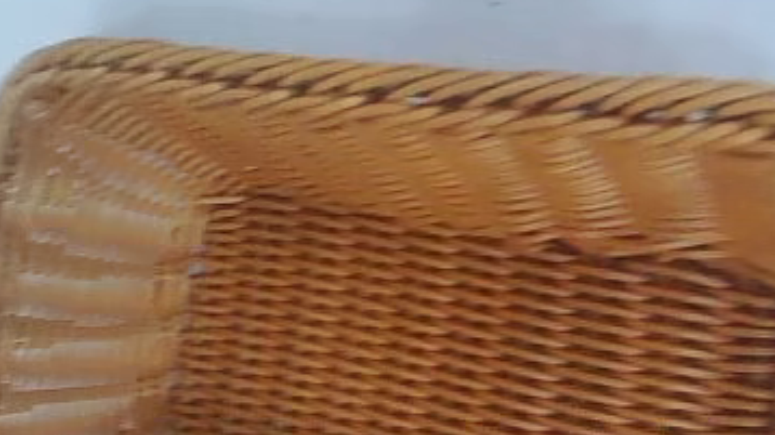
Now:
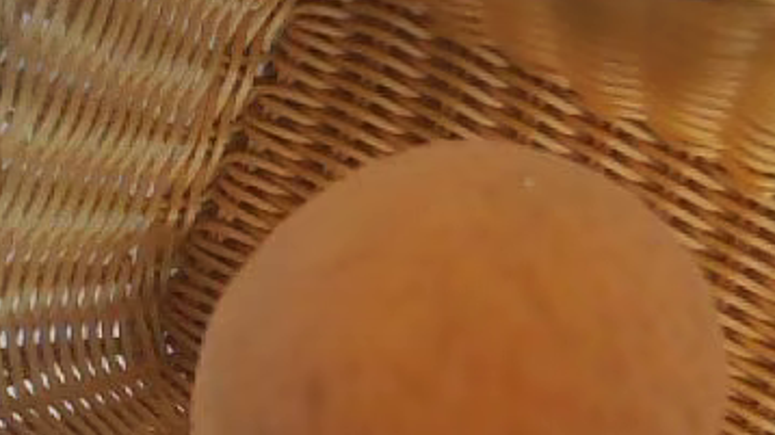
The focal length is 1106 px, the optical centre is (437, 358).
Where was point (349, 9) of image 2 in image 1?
[234, 213]
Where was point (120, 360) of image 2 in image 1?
out of view
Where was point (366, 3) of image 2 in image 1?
[244, 205]
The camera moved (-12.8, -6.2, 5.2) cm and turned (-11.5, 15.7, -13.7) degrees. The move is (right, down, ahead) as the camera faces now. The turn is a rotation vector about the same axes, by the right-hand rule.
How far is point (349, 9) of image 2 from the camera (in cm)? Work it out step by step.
In image 1: (234, 213)
Lens distortion: small
Without the rotation = (234, 213) rotated by (11.5, -15.7, 13.7) degrees = (-47, -138)
Parallax in x = -47 - 349 = -396 px
Pixels from centre = -47 - 437 = -484 px
Depth = (focal length × move right - pixels from centre × move ahead) / parallax = (1106 × (-12.8) - (-484) × 5.2) / (-396) = (-14156.8 - (-2516.8)) / (-396) = -11640 / (-396) = 29.4 cm
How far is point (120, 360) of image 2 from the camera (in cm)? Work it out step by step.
In image 1: out of view, so can't triangulate
Estimated depth ≈ 30.5 cm
